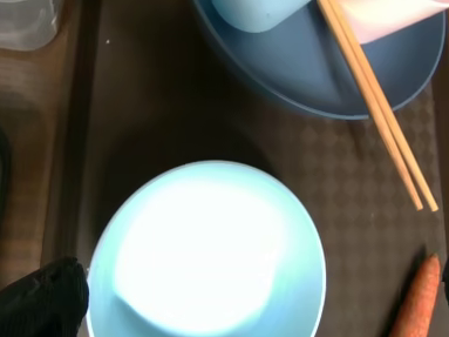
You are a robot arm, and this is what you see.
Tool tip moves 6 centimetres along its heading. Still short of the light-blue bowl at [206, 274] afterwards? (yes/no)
yes
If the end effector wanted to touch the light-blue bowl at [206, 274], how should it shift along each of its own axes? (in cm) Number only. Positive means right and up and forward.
-3.3, -9.6, 9.6
